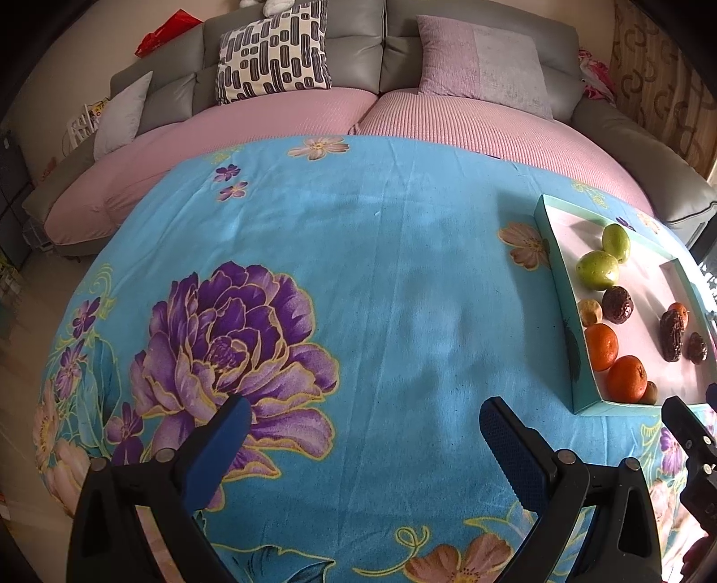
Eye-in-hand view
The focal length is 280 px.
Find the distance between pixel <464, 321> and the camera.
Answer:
19.0 centimetres
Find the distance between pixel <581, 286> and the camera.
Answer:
20.3 centimetres
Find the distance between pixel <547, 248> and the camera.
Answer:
22.3 centimetres
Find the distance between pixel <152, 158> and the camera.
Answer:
48.0 centimetres
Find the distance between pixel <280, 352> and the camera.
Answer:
17.9 centimetres
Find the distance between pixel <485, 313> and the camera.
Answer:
19.3 centimetres
